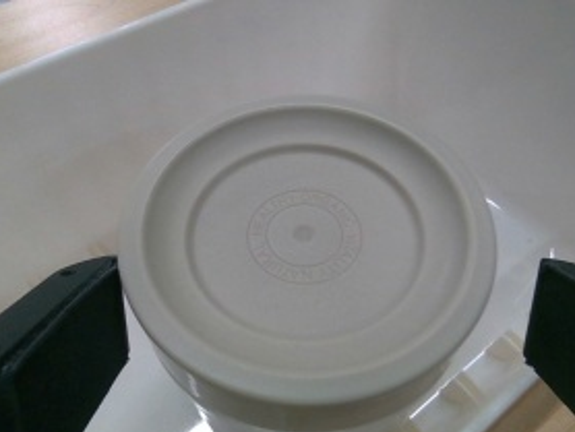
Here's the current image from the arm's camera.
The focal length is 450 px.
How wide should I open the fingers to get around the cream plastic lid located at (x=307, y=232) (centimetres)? Roughly 7.2 cm
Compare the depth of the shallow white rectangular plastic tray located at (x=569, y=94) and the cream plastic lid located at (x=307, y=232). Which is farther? The shallow white rectangular plastic tray
